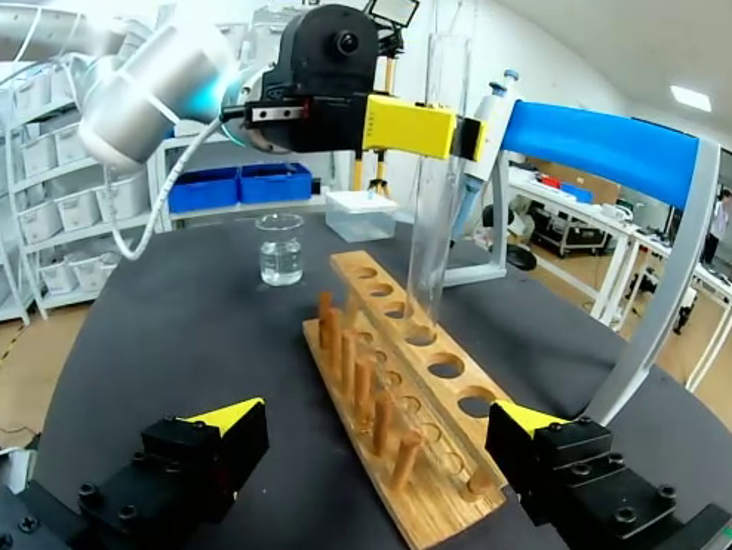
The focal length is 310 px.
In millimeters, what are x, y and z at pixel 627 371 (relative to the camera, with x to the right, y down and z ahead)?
(204, 72, 171)

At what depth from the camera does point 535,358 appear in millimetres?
298

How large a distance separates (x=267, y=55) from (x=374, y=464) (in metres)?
1.90

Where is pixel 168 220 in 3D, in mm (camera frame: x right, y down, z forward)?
(-1138, -330, 1524)

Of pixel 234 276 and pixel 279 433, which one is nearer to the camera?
pixel 279 433

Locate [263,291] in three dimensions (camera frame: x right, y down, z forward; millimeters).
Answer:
(-136, 20, 398)

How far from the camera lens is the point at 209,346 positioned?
0.955 ft

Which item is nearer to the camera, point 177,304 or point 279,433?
point 279,433

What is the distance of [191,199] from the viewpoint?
1.50 meters

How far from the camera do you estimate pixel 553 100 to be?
2.81 metres

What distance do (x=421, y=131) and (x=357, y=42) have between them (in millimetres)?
117

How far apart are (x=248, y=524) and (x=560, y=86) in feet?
14.32

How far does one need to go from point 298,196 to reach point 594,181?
280.7cm

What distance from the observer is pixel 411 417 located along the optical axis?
0.21m

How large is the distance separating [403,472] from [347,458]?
6.2 cm

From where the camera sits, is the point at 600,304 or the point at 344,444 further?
the point at 600,304

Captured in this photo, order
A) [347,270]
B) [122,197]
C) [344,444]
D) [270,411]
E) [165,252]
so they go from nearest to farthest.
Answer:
[344,444], [270,411], [347,270], [165,252], [122,197]

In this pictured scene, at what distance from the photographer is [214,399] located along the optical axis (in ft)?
0.76

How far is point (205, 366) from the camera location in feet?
0.87

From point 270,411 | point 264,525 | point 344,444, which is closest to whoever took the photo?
point 264,525

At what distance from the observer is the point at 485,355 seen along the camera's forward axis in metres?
0.30

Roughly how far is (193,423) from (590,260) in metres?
3.83

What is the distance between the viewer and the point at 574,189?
168.5cm
